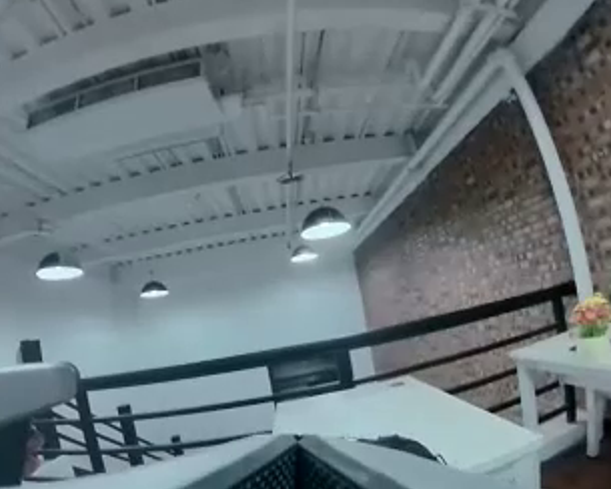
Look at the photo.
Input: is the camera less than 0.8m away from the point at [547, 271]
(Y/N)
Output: N
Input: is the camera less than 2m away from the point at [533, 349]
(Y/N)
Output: Y
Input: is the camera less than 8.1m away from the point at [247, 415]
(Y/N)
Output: Y
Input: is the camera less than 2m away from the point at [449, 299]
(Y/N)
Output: N
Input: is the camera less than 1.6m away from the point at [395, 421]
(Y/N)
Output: Y
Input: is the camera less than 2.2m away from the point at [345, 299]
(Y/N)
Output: N
